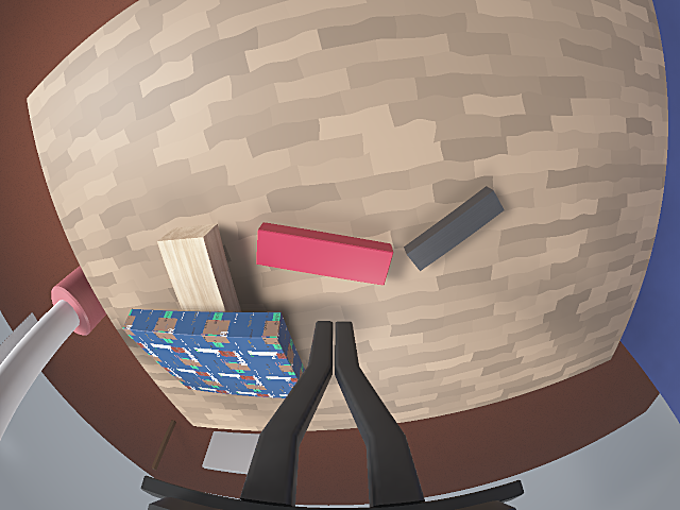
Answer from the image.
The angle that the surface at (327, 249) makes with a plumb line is 90 deg.
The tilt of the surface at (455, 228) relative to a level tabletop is 0 deg.
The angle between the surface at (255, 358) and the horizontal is 17 deg.
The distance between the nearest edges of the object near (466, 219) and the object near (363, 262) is 0.012 m.
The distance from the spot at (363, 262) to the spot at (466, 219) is 0.095 m.
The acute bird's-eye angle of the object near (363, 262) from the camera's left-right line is 10 deg.
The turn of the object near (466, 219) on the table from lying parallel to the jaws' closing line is 42 deg.
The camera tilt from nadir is 27 deg.
